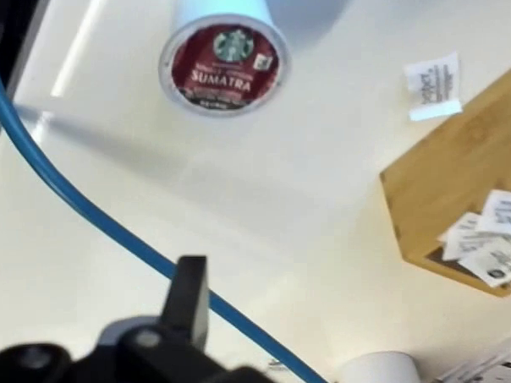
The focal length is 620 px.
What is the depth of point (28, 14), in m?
0.319
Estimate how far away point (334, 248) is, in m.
0.423
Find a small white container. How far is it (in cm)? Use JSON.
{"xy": [224, 62], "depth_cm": 21.3}
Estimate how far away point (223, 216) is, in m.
0.381
